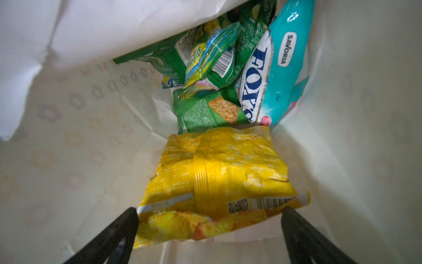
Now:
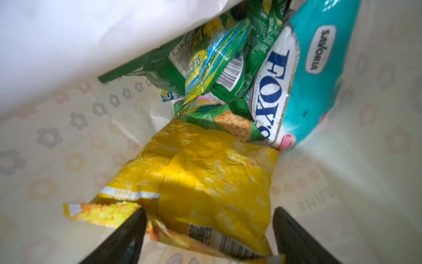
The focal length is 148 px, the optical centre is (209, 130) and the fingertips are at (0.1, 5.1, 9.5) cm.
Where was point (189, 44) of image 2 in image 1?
[192, 37]
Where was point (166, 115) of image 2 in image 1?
[166, 100]
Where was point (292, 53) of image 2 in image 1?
[268, 50]
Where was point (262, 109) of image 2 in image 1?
[247, 94]
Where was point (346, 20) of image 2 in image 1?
[303, 30]
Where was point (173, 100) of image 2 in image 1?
[173, 88]
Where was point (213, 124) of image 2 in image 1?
[207, 107]
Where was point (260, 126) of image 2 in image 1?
[245, 109]
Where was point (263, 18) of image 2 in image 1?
[252, 22]
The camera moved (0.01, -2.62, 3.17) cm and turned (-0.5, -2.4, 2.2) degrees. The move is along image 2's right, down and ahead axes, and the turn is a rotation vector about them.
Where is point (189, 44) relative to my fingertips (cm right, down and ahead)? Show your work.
Match in image 1: (192, 37)
Lens distortion: small
Without the rotation = (192, 37) rotated by (0.5, 2.4, -2.2) degrees = (195, 36)
Disparity in y = 36 - 44 = -8 px, too small to triangulate
Depth by eye ≈ 14.9 cm
Right of the camera ≈ -2.0 cm
Down from the camera ≈ -8.0 cm
From the fingertips = (right, down, depth) - fingertips = (-2.0, -8.0, 14.9) - (0.1, 5.1, 9.5) = (-2.1, -13.1, 5.4) cm
Between the fingers? no
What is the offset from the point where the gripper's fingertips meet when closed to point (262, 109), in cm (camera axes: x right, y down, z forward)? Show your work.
Match in image 1: (247, 94)
Lens distortion: small, but non-square pixels can throw off triangulation
Depth by eye ≈ 14.3 cm
Right of the camera = (x - centre x) × depth / focal length = (262 - 209) × 14.3 / 148 = 5.1 cm
Down from the camera = (y - centre y) × depth / focal length = (109 - 130) × 14.3 / 148 = -2.0 cm
From the fingertips = (right, down, depth) - fingertips = (5.1, -2.0, 14.3) - (0.1, 5.1, 9.5) = (5.0, -7.1, 4.8) cm
Between the fingers? no
